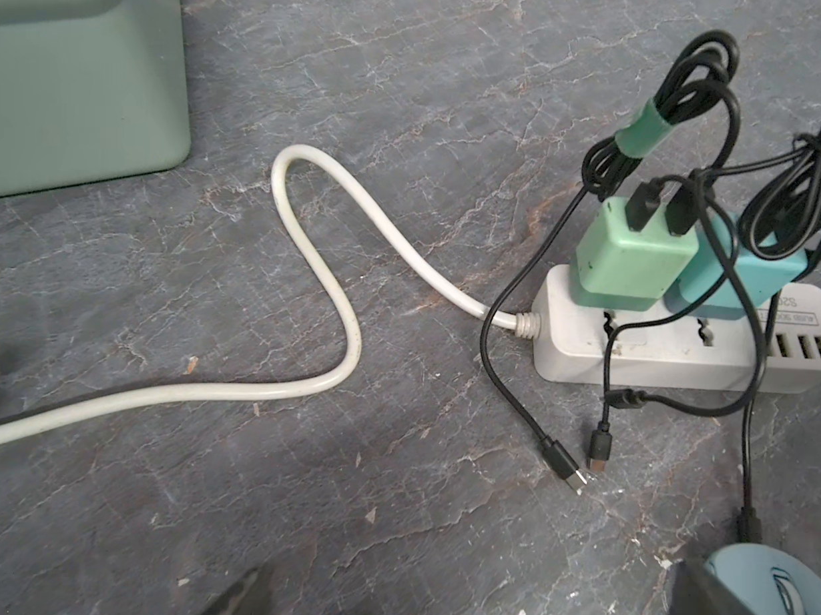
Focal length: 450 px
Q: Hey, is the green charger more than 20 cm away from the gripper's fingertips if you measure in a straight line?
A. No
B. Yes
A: A
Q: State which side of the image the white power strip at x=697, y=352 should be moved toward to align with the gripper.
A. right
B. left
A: B
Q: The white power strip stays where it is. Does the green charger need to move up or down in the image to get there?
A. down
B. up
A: A
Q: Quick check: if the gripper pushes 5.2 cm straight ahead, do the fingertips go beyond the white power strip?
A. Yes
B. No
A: B
